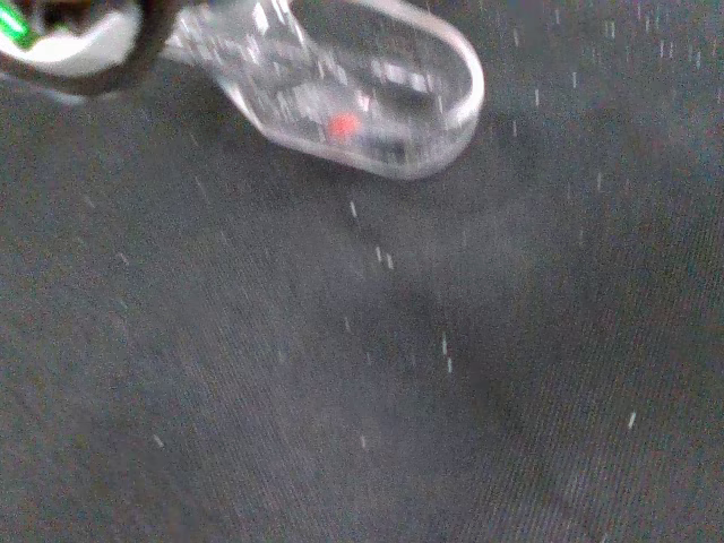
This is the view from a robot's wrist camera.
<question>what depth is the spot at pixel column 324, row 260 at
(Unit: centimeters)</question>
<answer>16.4 centimeters</answer>
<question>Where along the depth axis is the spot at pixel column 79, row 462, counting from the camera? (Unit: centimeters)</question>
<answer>14.0 centimeters</answer>
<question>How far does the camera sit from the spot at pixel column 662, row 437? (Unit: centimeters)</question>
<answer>13.7 centimeters</answer>
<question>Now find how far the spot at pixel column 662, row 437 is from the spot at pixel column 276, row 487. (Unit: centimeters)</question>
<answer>7.6 centimeters</answer>
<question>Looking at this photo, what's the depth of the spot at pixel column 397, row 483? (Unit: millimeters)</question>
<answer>135 millimeters</answer>
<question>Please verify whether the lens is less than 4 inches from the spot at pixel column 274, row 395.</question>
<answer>No</answer>
